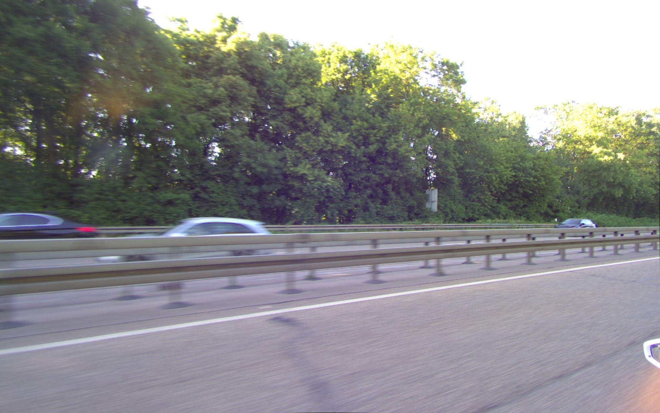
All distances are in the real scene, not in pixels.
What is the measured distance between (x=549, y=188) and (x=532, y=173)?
2.53 meters

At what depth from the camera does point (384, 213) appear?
2853 centimetres

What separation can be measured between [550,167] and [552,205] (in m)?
5.89

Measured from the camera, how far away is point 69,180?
796 inches

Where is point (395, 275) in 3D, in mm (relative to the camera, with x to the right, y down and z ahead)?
(1488, 1501, 7967)

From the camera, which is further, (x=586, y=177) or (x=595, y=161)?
(x=586, y=177)

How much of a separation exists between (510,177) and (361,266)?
103 ft

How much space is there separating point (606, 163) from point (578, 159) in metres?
3.03

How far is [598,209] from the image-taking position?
43.7m

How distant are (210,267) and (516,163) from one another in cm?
3724

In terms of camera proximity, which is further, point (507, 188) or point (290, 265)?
point (507, 188)

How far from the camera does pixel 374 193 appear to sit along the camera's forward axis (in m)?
28.5

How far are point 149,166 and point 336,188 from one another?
1213cm

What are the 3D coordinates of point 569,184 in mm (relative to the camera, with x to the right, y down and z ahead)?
(31691, -3070, 45330)

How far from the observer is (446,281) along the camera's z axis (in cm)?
694

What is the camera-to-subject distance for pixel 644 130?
186ft

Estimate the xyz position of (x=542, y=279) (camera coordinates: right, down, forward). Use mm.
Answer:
(4540, 1453, 7297)

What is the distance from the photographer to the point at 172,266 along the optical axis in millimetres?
5055

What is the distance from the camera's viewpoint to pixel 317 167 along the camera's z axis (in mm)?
25882

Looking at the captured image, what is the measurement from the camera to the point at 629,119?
53.7 m

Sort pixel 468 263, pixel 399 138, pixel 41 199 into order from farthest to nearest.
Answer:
pixel 399 138
pixel 41 199
pixel 468 263

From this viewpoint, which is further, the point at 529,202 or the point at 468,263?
the point at 529,202

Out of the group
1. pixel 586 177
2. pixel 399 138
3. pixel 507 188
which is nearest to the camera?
pixel 399 138
